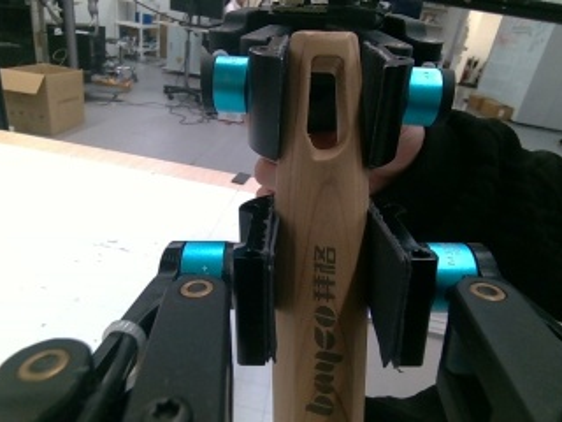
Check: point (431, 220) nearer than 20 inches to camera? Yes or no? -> Yes
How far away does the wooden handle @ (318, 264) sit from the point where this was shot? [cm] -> 8.0 centimeters
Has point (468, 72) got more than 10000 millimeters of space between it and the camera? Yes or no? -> No
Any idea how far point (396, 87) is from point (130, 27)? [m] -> 5.240 meters
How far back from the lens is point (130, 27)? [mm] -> 4512 millimeters
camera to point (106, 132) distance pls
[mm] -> 2526 millimeters
